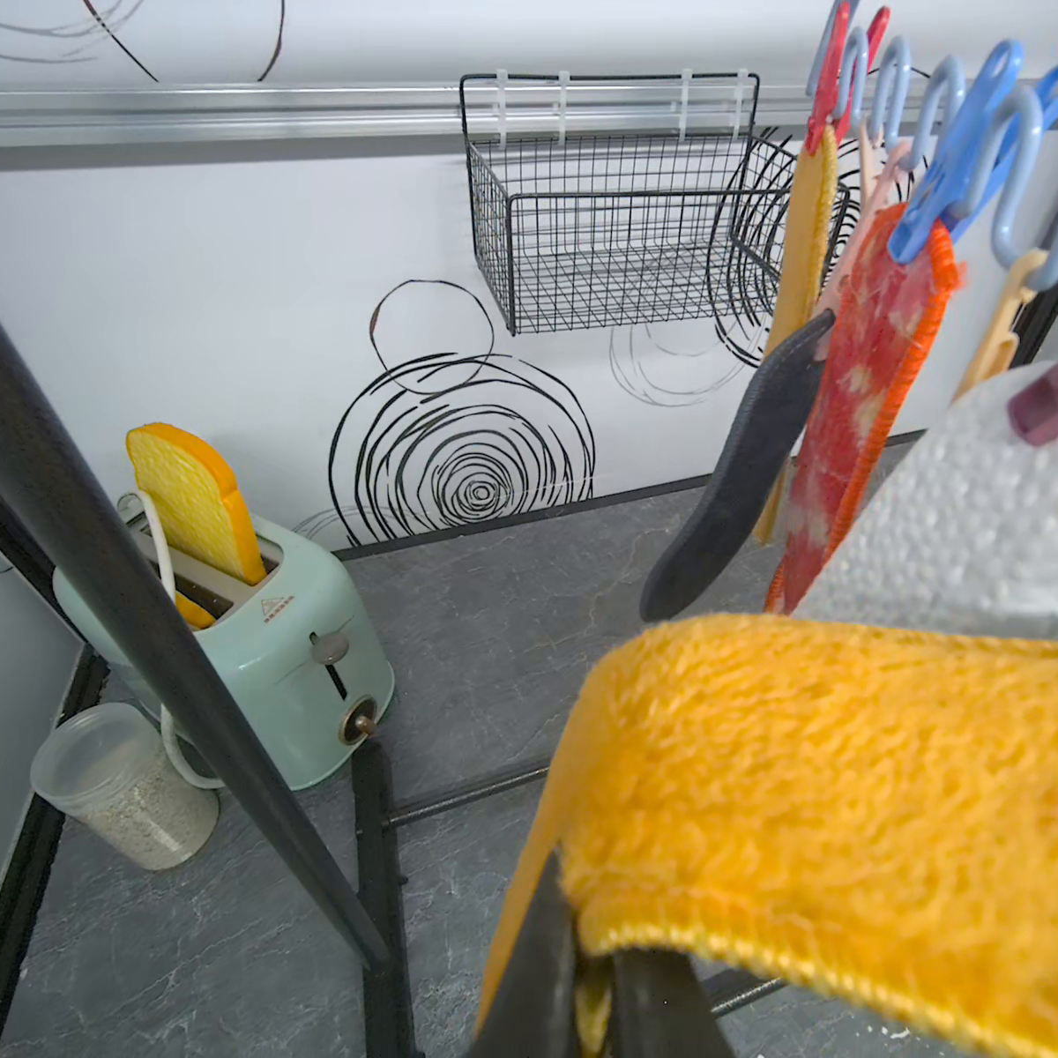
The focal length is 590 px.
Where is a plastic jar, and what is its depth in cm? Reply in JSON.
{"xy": [120, 787], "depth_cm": 38.8}
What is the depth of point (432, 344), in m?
0.612
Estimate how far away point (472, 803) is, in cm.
49.2
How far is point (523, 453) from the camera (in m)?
0.725
